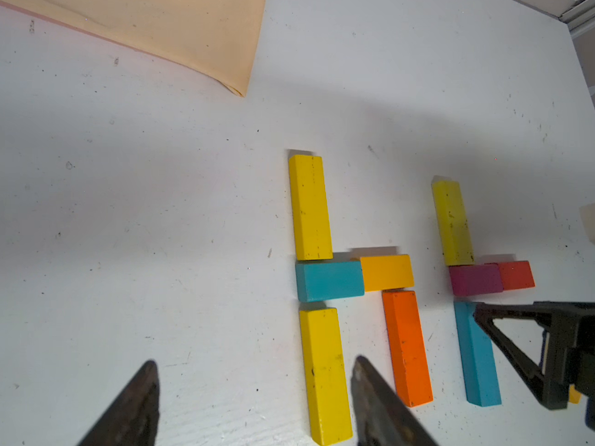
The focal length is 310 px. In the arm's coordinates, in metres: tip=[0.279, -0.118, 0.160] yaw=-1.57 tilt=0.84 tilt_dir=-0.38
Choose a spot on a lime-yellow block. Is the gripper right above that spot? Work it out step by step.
Lime-yellow block: at (320, 327)
Spot straight below the gripper: (175, 329)
Error right in the image: about 0.114 m
Error up in the image: about 0.000 m
Image right, in the arm's axes = (cos(yaw), sin(yaw)) = (cos(-1.57), sin(-1.57)) = (0.001, -1.000)
Image up, in the arm's axes = (-sin(yaw), cos(yaw)) = (1.000, 0.001)
Move = error right * image right + error up * image up = 0.114 * (0.001, -1.000) + 0.000 * (1.000, 0.001) = (0.000, -0.114) m
Goal = tip + move = (0.279, -0.118) + (0.000, -0.114) = (0.279, -0.232) m
Length of the move = sqrt(0.000^2 + (-0.114)^2) = 0.114 m
Lined up (within 0.02 m)? 0.114 >= 0.02, so no
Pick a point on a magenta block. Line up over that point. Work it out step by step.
Magenta block: at (473, 279)
Spot straight below the gripper: (175, 329)
Error right in the image: about 0.305 m
Error up in the image: about 0.038 m
Image right, in the arm's axes = (cos(yaw), sin(yaw)) = (cos(-1.57), sin(-1.57)) = (0.001, -1.000)
Image up, in the arm's axes = (-sin(yaw), cos(yaw)) = (1.000, 0.001)
Move = error right * image right + error up * image up = 0.305 * (0.001, -1.000) + 0.038 * (1.000, 0.001) = (0.038, -0.305) m
Goal = tip + move = (0.279, -0.118) + (0.038, -0.305) = (0.317, -0.423) m
Length of the move = sqrt(0.038^2 + (-0.305)^2) = 0.307 m
Lined up already (within 0.02 m)? 0.307 >= 0.02, so no
